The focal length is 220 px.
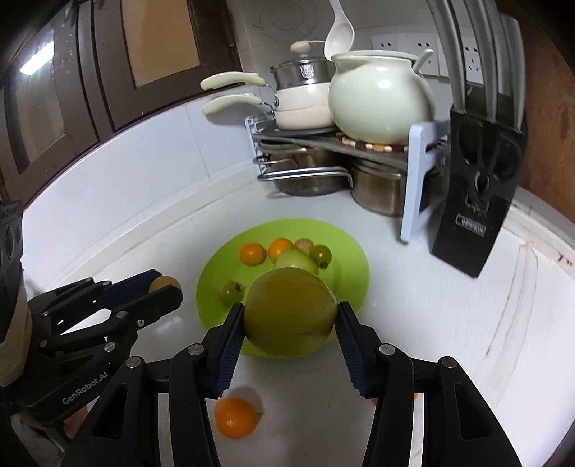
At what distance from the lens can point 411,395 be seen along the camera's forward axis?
0.050m

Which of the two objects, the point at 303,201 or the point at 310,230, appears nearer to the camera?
the point at 310,230

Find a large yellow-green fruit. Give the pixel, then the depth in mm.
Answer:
[290, 312], 98 mm

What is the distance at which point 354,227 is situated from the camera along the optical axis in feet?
1.117

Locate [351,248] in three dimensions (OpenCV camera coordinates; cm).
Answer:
(7.8, 0.2, 27.9)

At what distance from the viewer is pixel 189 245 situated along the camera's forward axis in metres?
0.386

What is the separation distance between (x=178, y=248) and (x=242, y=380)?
0.291 m

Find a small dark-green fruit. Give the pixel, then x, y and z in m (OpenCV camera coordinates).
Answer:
(321, 255), at (0.038, 0.010, 0.269)

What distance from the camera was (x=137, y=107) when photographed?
344mm

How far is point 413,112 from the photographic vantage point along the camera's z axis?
0.636 feet

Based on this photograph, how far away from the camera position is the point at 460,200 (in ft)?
0.656

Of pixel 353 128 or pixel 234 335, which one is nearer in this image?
pixel 234 335

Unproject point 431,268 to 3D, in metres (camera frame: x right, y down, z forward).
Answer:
(0.186, 0.029, 0.250)

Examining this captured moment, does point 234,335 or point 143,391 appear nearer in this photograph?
point 143,391

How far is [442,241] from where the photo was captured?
0.240 metres

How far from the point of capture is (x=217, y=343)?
3.20 inches

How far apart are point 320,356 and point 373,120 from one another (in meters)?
0.270

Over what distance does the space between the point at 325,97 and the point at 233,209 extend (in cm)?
29.0

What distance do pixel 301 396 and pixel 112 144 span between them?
20.94 inches
